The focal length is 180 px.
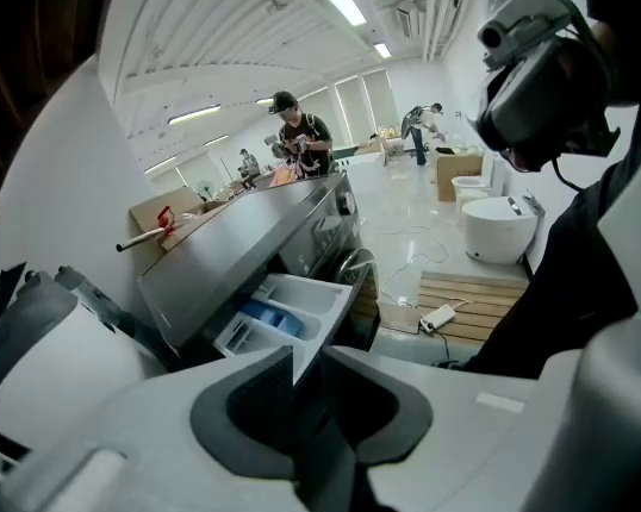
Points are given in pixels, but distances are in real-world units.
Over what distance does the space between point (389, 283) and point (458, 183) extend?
5.131ft

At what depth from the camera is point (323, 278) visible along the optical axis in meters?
0.410

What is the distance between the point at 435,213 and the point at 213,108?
4.607m

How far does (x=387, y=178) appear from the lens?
3639 millimetres

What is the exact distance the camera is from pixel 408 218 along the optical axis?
227.5 cm

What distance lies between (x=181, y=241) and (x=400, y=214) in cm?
251.7

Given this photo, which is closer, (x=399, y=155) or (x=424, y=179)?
(x=424, y=179)

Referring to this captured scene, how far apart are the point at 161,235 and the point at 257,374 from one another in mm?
1074

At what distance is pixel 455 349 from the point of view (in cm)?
78.1

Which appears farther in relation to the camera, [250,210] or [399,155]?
[399,155]

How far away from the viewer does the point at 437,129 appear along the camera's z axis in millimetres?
3393

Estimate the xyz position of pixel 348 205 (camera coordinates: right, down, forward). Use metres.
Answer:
(0.079, -0.141, 0.491)

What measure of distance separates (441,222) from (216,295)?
8.156 ft

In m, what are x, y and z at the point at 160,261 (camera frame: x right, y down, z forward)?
(-0.559, 0.017, 0.492)

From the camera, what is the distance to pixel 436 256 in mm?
1621

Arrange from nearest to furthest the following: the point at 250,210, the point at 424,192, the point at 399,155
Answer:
the point at 250,210 → the point at 424,192 → the point at 399,155

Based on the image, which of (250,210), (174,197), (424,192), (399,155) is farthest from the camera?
(399,155)

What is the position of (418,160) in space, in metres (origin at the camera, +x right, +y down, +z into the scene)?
(2.452, -2.356, 3.893)

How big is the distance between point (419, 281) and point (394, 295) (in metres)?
0.255

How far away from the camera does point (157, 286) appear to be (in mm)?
343

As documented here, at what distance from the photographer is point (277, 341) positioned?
207 millimetres

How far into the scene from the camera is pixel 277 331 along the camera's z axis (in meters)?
0.207
